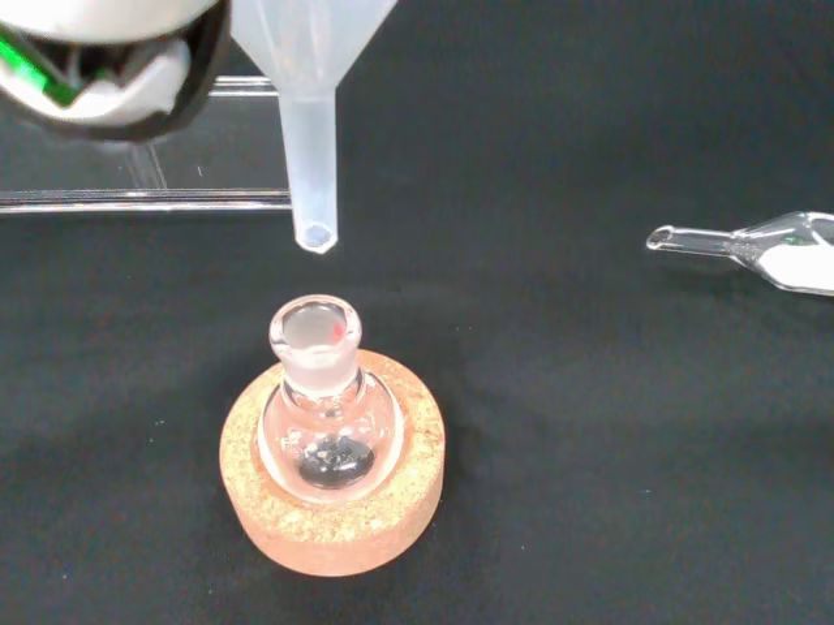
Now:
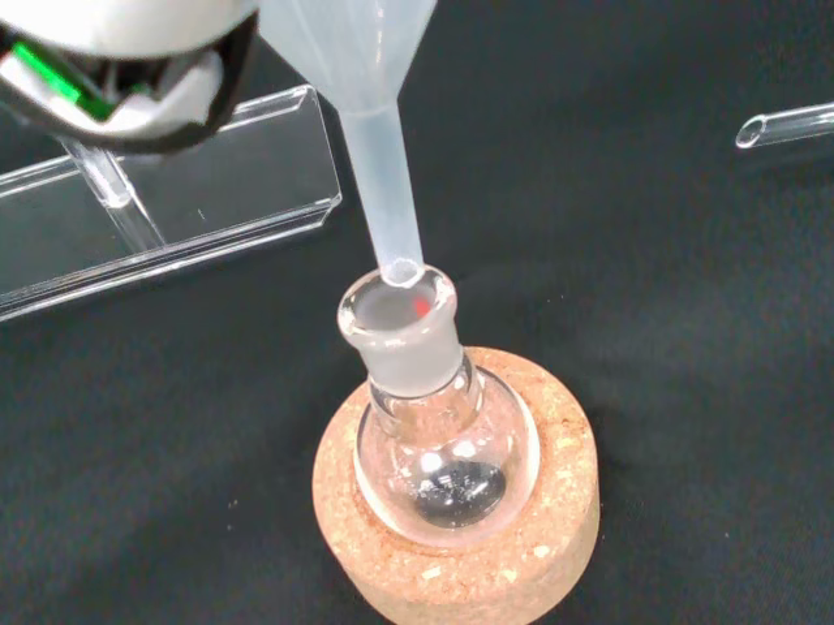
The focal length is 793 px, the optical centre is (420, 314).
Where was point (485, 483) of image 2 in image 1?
[353, 463]
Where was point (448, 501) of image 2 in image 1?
[323, 469]
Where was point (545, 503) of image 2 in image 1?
[391, 489]
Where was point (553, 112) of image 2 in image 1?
[517, 166]
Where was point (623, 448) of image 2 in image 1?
[472, 462]
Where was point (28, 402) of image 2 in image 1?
[11, 291]
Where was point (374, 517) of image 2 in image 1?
[262, 466]
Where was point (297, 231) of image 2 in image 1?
[270, 207]
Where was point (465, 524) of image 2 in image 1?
[330, 488]
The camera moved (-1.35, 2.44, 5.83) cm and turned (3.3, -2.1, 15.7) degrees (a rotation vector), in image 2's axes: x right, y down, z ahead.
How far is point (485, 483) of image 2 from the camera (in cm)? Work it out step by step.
Same point in image 1: (353, 463)
Lens distortion: small
Corrected for the turn = (353, 463) rotated by (-3.3, 2.1, -15.7) degrees = (431, 519)
Parallax in x = 431 - 485 = -54 px
Pixels from centre = 431 - 420 = 11 px
Depth = (focal length × move right - pixels from centre × move ahead) / parallax = (793 × (-1.35) - 11 × 5.83) / (-54) = (-1070.55 - 64.13) / (-54) = -1134.68 / (-54) = 21.0 cm
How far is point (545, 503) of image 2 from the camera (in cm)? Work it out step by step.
Same point in image 1: (391, 489)
Lens distortion: small
Corrected for the turn = (391, 489) rotated by (-3.3, 2.1, -15.7) degrees = (475, 534)
Parallax in x = 475 - 545 = -70 px
Pixels from centre = 475 - 420 = 55 px
Depth = (focal length × move right - pixels from centre × move ahead) / parallax = (793 × (-1.35) - 55 × 5.83) / (-70) = (-1070.55 - 320.65) / (-70) = -1391.2 / (-70) = 19.9 cm
